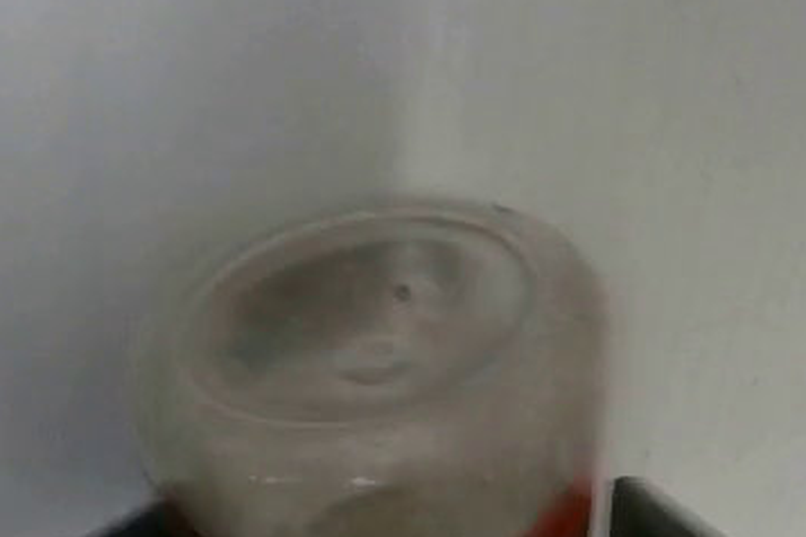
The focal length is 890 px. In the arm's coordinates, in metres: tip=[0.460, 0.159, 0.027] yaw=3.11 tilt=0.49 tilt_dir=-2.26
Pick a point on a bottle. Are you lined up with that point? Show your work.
Bottle: at (371, 398)
Where the gripper would land: (414, 493)
Gap right in the image ≈ -0.011 m
Gap up in the image ≈ 0.033 m
Image right, in the arm's axes = (cos(yaw), sin(yaw)) = (cos(3.11), sin(3.11)) = (-1.000, 0.032)
Image up, in the arm's axes = (-sin(yaw), cos(yaw)) = (-0.032, -1.000)
Move = gap right × image right + gap up × image up = -0.011 × (-1.000, 0.032) + 0.033 × (-0.032, -1.000) = (0.010, -0.033) m
New position = tip + move = (0.460, 0.159) + (0.010, -0.033) = (0.470, 0.126) m
Length of the move = √(0.010² + (-0.033)²) = 0.034 m
Lined up (within 0.02 m)? 0.034 ≥ 0.02, so no
